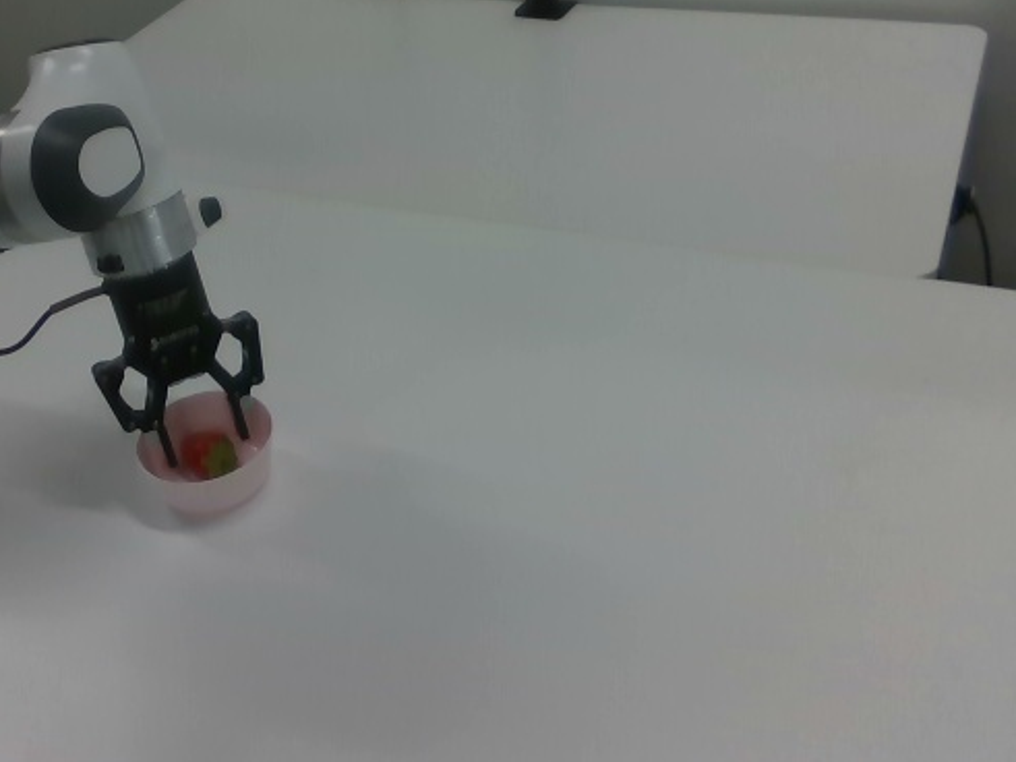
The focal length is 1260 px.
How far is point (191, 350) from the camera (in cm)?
102.6
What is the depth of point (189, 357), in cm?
103.5
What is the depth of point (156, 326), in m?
0.995
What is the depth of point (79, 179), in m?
0.871
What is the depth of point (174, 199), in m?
0.987
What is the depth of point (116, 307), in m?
1.005
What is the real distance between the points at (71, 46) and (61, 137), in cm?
9.7
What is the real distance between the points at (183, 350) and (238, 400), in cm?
6.8
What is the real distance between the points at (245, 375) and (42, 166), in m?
0.284
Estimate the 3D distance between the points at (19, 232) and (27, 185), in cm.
4.7
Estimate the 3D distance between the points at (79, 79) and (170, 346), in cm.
23.5
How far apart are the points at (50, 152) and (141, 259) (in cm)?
14.0
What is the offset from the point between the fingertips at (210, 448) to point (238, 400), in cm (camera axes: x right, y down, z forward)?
2.6, -4.1, -0.9
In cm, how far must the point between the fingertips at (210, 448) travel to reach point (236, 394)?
5.6
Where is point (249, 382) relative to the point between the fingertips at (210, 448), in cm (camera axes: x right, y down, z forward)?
3.5, -5.8, -1.5
